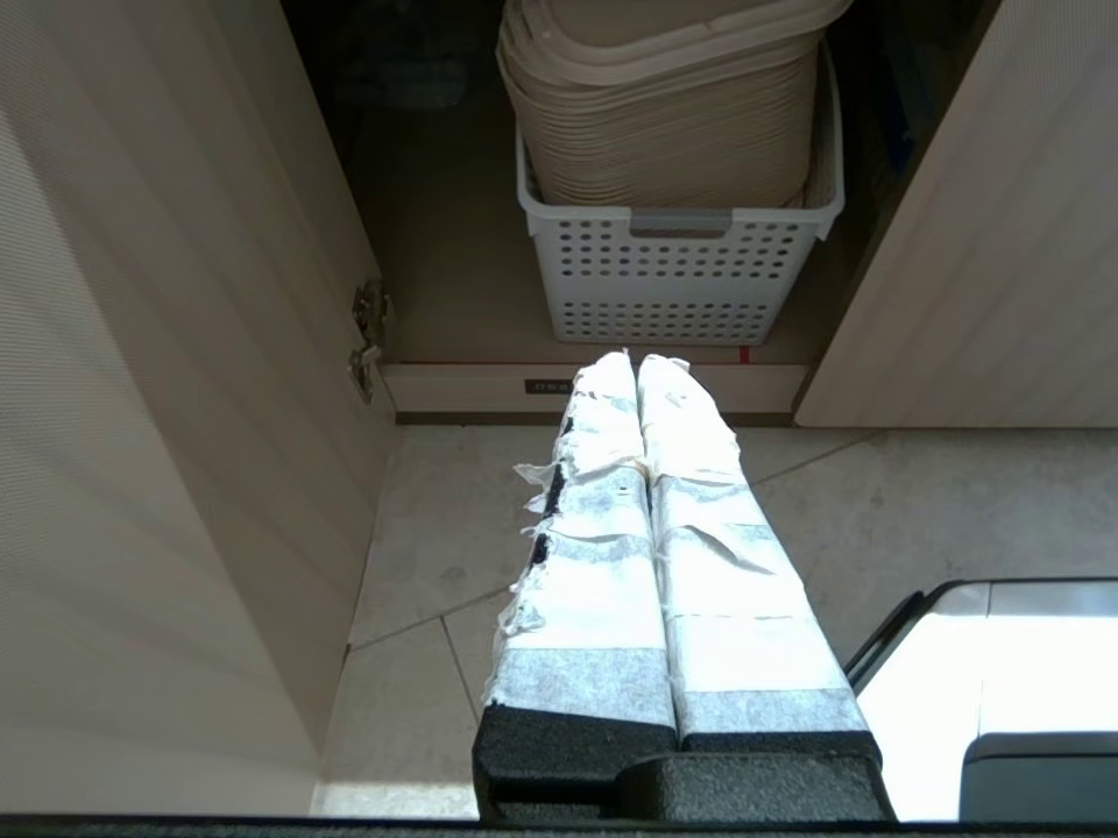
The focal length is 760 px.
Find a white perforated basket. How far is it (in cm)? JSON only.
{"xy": [681, 275], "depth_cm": 65.1}
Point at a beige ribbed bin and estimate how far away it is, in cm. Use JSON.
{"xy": [664, 105], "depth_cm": 53.1}
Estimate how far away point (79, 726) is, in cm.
32.3
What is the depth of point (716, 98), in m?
0.537
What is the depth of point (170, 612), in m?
0.386
